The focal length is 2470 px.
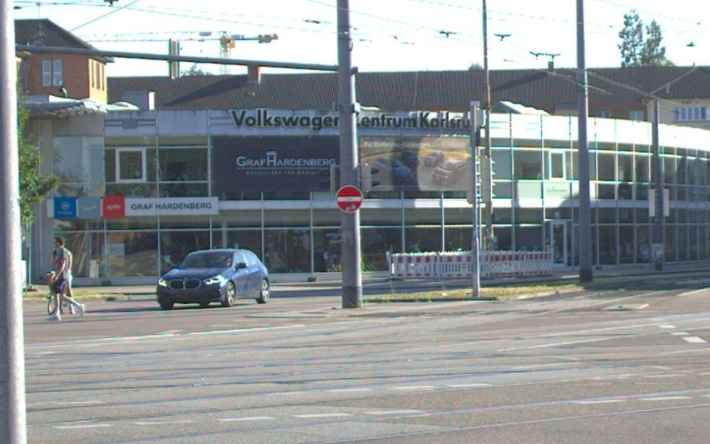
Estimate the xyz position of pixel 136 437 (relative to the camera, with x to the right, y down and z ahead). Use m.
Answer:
(-1.72, 1.68, 19.47)

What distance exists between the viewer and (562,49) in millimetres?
55412

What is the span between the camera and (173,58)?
185ft

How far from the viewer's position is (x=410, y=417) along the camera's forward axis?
2149 centimetres

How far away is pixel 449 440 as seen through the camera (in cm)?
1896

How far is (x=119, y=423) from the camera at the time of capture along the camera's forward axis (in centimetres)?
2100

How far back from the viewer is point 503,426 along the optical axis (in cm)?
2025

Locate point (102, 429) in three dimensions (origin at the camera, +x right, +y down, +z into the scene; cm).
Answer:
(-205, 168, 2016)

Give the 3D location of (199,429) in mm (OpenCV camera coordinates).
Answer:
(-1267, 1676, 20205)

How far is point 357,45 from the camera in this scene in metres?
55.1

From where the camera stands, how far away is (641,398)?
76.0 feet

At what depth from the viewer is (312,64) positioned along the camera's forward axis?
55.6m
